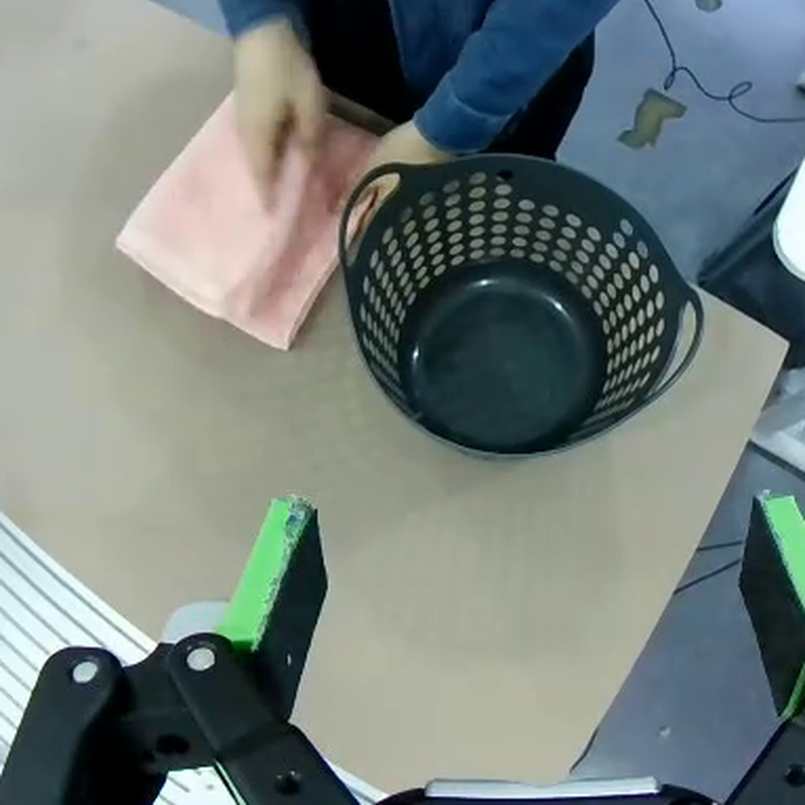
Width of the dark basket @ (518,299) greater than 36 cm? nope
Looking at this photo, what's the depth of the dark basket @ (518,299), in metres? 0.763 m
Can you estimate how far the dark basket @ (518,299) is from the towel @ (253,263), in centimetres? 26.4 cm
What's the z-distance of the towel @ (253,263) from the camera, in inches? 27.5 in
